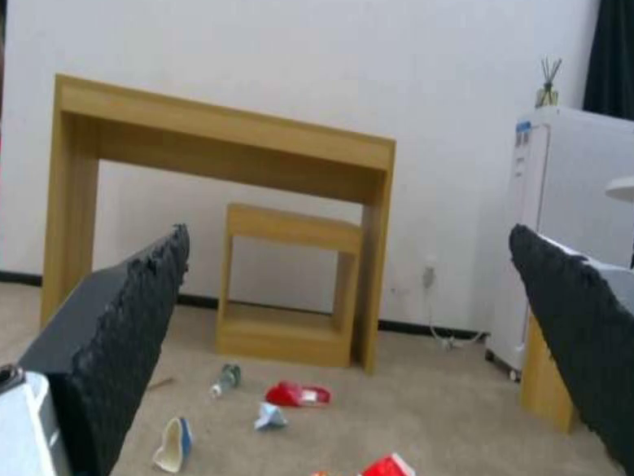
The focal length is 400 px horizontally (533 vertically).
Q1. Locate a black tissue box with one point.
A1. I can't answer that: there isn't a black tissue box in the photo.

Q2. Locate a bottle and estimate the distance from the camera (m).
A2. (226,378), 1.30 meters

